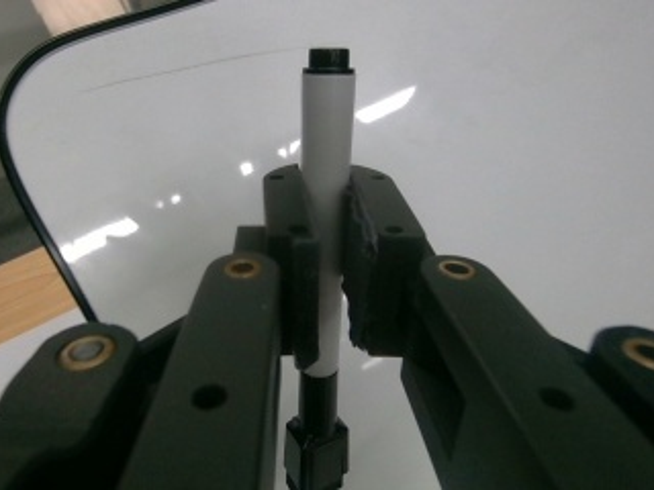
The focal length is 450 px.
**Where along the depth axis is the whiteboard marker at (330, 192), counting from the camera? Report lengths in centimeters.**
10.5 cm

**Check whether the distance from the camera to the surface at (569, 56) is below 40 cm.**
yep

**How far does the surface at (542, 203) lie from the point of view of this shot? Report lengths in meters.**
0.196 m

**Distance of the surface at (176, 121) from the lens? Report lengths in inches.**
5.7 in

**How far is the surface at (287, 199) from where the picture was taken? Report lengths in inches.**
3.8 in

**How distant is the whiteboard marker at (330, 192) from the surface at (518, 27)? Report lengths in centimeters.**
14.2 cm

